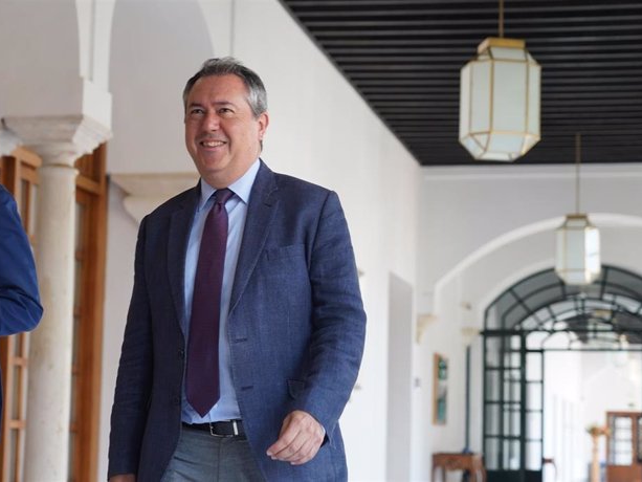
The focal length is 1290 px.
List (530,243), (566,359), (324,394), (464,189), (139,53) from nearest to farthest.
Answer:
(324,394)
(139,53)
(464,189)
(530,243)
(566,359)

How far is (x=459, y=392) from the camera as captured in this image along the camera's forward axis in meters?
18.6

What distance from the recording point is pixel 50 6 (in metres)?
5.66

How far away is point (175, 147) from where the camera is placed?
7194 mm

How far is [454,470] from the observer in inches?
649

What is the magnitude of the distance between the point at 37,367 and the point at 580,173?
9200 millimetres

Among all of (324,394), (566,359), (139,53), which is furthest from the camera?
(566,359)

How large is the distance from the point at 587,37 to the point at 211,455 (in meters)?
6.94

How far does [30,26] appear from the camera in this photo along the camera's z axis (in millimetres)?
5724

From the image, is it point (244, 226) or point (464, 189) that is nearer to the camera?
point (244, 226)

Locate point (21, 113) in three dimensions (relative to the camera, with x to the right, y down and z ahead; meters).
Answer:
(-1.33, -0.56, 5.75)

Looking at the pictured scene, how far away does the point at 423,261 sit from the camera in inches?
563

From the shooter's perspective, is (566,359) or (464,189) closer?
(464,189)

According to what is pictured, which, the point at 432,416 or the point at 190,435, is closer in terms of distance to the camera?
the point at 190,435

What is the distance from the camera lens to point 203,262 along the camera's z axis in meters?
2.71

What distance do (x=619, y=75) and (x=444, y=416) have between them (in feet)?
25.8

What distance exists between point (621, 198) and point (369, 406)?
14.3ft

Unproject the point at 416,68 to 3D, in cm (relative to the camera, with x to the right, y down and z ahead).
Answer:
(73, -133, 995)

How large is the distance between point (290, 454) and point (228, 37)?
4.98 meters

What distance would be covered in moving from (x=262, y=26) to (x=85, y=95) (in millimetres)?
2317

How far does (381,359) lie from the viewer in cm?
1185

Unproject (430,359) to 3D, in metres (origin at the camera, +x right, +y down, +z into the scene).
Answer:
(1.38, 1.49, 16.17)

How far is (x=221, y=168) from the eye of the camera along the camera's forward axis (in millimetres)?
2694
